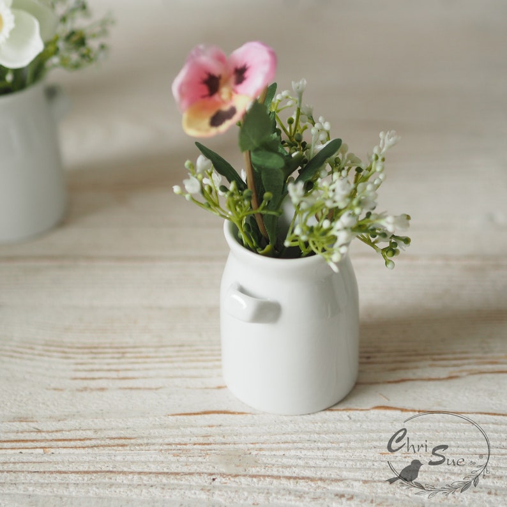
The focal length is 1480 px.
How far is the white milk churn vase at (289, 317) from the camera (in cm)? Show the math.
Opposite edges: (225, 221), (332, 405)
Physical span ≈ 9.1 cm
Span in pixels = sqrt((332 - 225)^2 + (405 - 221)^2) = 213 px
Depth = focal length * physical span / span in pixels = 1480 * 9.1 / 213 = 63.2 cm
